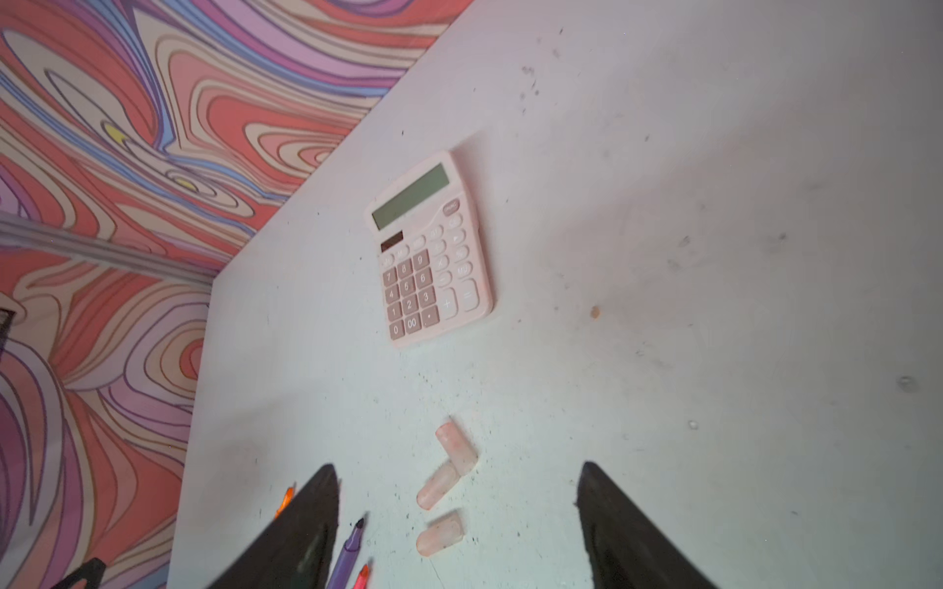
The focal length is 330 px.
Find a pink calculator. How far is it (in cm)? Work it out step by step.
Location: (420, 217)
Edge pixels: (411, 169), (443, 332)
Apparent size = √((443 - 411)² + (332 - 169)²) = 166 px
True size ≈ 14.6 cm
Depth = focal length × true size / apparent size = 330 × 14.6 / 166 = 29.0 cm
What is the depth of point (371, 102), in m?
0.514
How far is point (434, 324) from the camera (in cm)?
28.8
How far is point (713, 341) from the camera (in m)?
0.177
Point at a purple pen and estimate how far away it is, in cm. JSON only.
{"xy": [351, 547], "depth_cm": 29.5}
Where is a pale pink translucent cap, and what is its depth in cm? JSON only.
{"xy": [447, 532], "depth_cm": 24.1}
